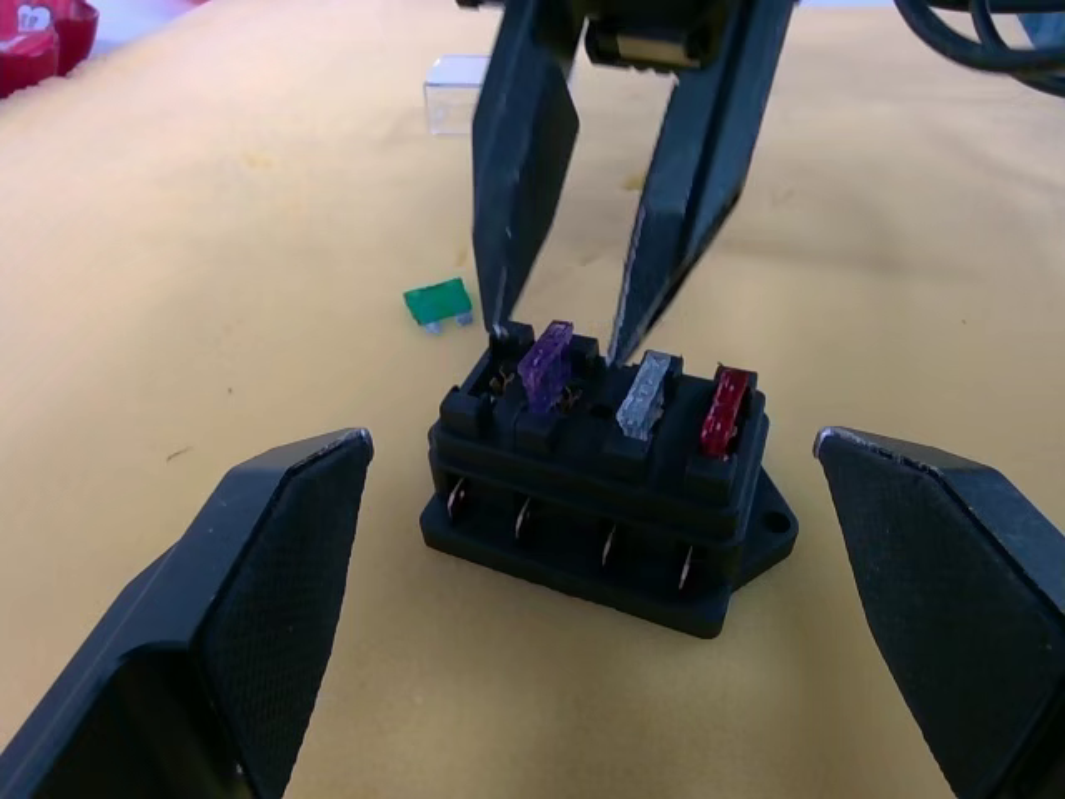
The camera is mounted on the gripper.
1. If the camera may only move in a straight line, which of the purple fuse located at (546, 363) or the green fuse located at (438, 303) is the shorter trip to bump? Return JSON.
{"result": "the purple fuse"}
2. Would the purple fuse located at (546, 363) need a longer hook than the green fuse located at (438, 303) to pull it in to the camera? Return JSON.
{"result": "no"}
